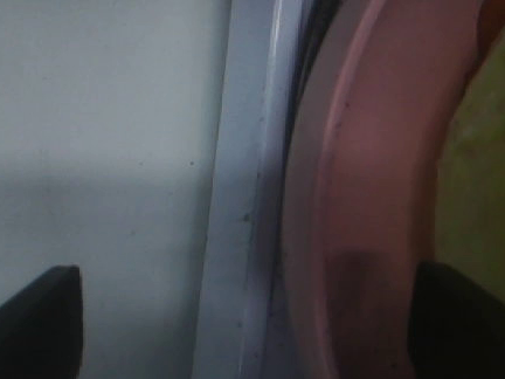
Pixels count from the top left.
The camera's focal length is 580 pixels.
Check the distance from my fingertips to the pink plate at (396, 55). Tell me briefly. Answer: Something like 3.4in.
